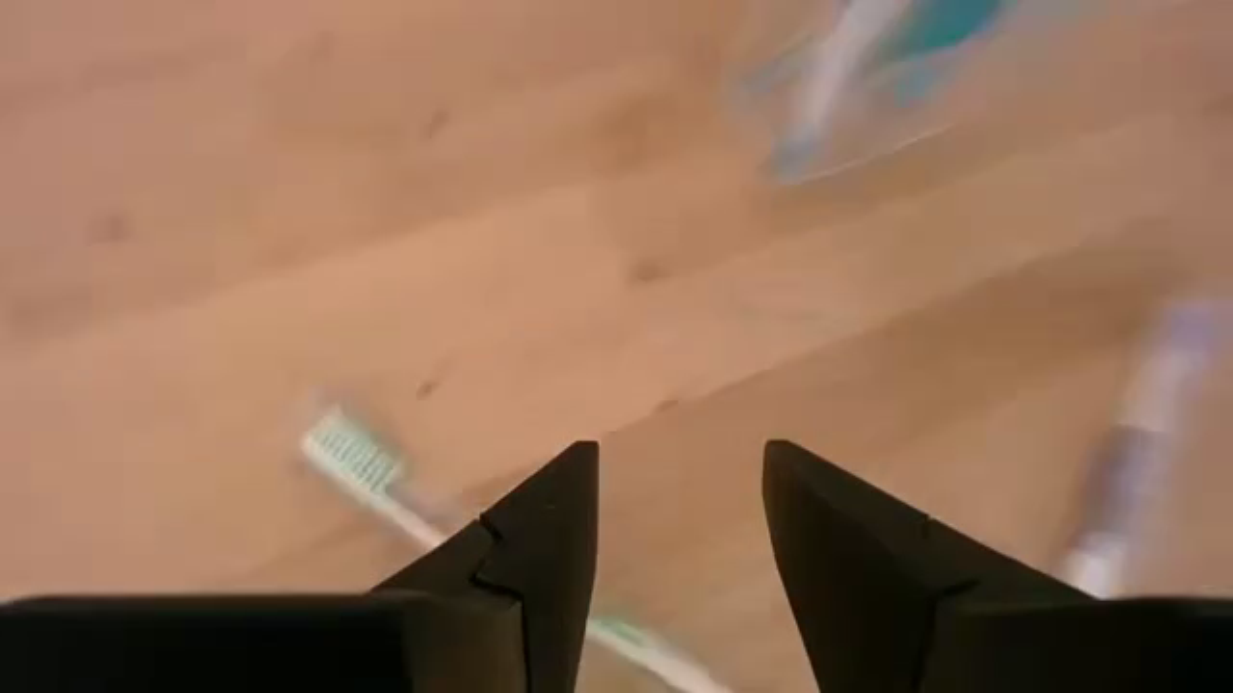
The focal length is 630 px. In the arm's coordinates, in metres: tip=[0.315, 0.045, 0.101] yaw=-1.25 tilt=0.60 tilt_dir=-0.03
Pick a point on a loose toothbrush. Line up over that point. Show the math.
Loose toothbrush: at (357, 462)
Where the gripper would land: (581, 472)
Error right in the picture ≈ -0.073 m
Error up in the picture ≈ 0.002 m
Picture right, in the arm's axes = (cos(yaw), sin(yaw)) = (cos(-1.25), sin(-1.25)) = (0.315, -0.949)
Picture up, in the arm's axes = (-sin(yaw), cos(yaw)) = (0.949, 0.315)
Move = error right * picture right + error up * picture up = -0.073 * (0.315, -0.949) + 0.002 * (0.949, 0.315) = (-0.021, 0.070) m
Goal = tip + move = (0.315, 0.045) + (-0.021, 0.070) = (0.294, 0.115) m
Distance to move = sqrt((-0.021)^2 + 0.070^2) = 0.073 m
Already lined up (within 0.02 m)? 0.073 >= 0.02, so no
